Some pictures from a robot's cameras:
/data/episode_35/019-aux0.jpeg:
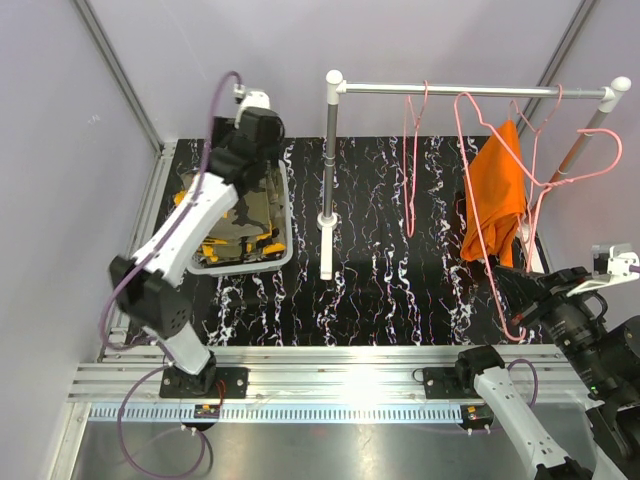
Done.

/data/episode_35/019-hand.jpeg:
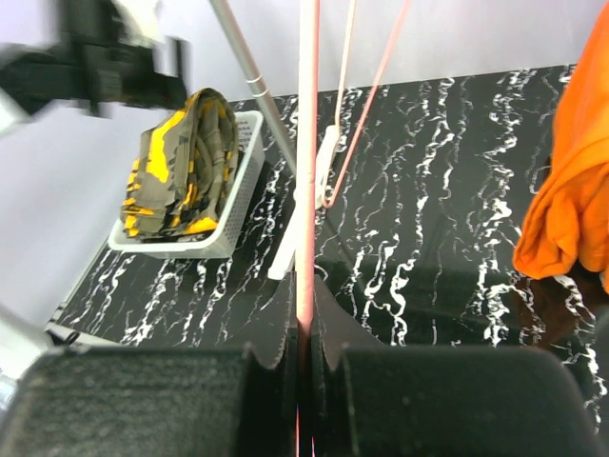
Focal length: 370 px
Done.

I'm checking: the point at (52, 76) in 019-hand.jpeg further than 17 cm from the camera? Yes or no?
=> Yes
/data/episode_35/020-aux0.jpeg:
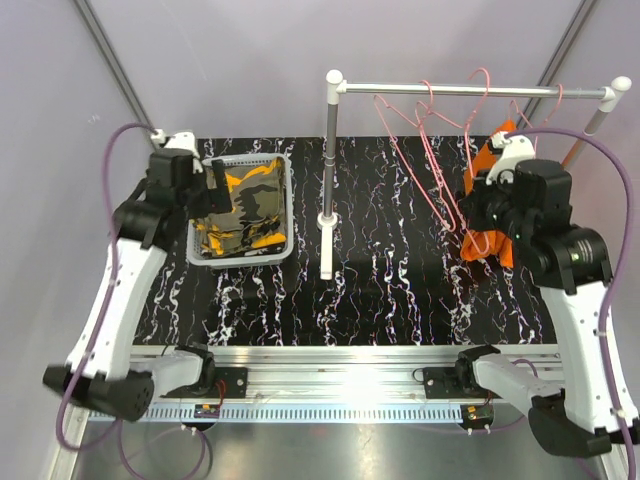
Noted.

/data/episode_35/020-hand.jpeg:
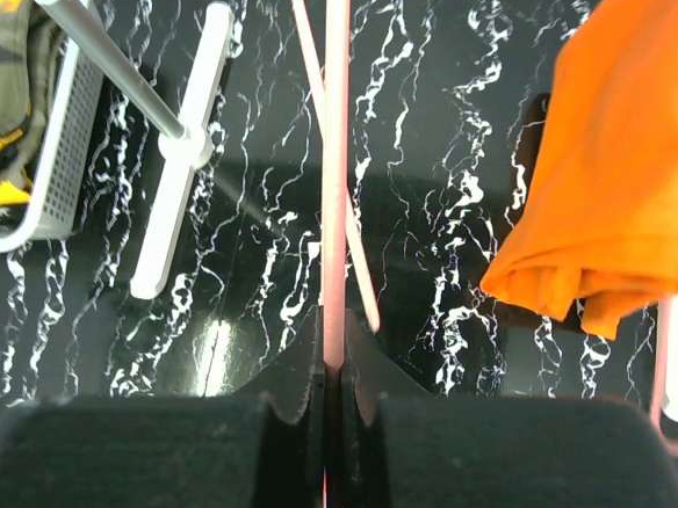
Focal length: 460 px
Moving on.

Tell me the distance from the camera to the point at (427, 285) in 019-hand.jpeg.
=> 56.0 cm from the camera.
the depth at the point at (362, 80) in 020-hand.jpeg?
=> It's about 55.1 cm away.
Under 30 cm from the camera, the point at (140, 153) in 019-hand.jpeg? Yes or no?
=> No
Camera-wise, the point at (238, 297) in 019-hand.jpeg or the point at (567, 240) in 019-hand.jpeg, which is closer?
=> the point at (567, 240) in 019-hand.jpeg
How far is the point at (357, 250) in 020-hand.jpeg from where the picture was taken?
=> The point at (357, 250) in 020-hand.jpeg sits about 50.3 cm away.
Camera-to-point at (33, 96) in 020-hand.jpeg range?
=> 46.7 cm, roughly.
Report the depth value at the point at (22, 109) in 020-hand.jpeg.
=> I'd say 45.6 cm.
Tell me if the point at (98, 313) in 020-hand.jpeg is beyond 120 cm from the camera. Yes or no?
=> No
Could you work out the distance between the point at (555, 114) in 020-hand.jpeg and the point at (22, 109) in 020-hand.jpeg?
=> ~54.2 cm
